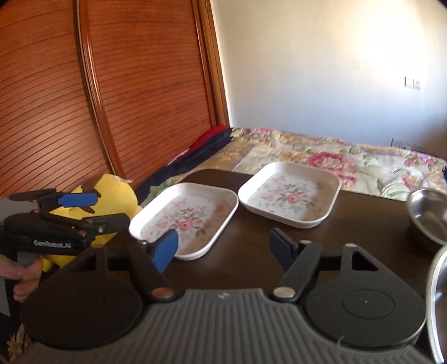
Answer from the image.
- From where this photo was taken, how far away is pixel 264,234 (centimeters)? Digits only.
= 27.9
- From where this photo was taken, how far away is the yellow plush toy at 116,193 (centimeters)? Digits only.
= 62.0
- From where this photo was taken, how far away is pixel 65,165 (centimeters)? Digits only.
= 60.8
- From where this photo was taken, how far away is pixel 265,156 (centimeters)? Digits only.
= 109.4
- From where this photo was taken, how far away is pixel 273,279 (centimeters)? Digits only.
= 21.4
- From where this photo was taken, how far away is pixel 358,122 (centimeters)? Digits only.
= 159.3
